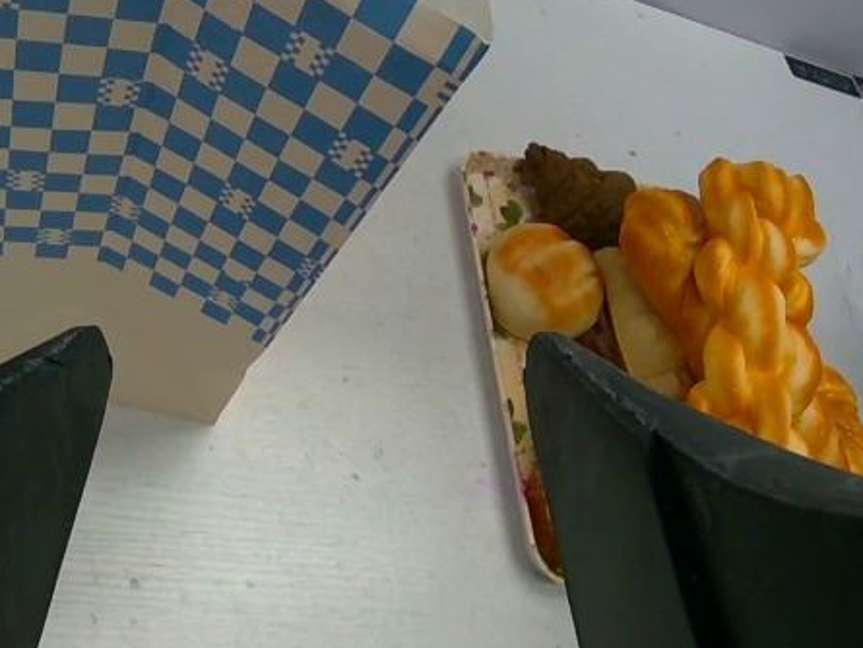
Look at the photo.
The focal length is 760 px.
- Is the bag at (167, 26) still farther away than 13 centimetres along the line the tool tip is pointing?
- No.
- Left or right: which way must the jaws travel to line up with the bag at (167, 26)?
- Left.
